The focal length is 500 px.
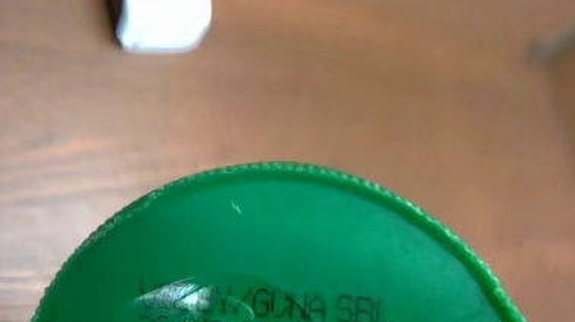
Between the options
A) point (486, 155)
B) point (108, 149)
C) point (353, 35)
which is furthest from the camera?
point (486, 155)

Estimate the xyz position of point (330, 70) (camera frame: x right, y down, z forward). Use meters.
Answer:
(0.057, -0.121, 0.676)

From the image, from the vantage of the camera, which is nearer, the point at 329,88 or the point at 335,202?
the point at 335,202

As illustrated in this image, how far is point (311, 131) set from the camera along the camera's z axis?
0.620m

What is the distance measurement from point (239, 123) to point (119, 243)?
49.5 cm

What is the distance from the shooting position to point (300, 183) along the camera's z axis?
0.071 m

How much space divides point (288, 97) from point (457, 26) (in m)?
0.403

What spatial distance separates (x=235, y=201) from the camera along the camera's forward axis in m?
0.070

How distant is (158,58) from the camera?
52.4 centimetres

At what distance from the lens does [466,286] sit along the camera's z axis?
6.9 centimetres

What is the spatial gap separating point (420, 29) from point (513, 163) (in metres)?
0.281

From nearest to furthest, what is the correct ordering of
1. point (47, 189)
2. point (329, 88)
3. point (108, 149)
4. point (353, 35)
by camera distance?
point (47, 189), point (108, 149), point (329, 88), point (353, 35)

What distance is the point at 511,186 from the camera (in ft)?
2.778

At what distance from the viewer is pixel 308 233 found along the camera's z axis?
2.74 inches

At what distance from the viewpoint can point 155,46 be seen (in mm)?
512

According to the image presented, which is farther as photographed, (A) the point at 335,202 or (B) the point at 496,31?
(B) the point at 496,31

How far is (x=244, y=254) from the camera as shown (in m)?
0.069

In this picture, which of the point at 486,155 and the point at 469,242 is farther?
the point at 486,155

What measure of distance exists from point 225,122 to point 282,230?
486 mm

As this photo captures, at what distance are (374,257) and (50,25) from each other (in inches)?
19.10

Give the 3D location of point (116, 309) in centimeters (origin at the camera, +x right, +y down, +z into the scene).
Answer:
(-2.4, 2.0, 6.6)

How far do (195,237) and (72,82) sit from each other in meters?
0.444

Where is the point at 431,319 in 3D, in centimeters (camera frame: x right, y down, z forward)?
(1.9, 2.2, 6.8)
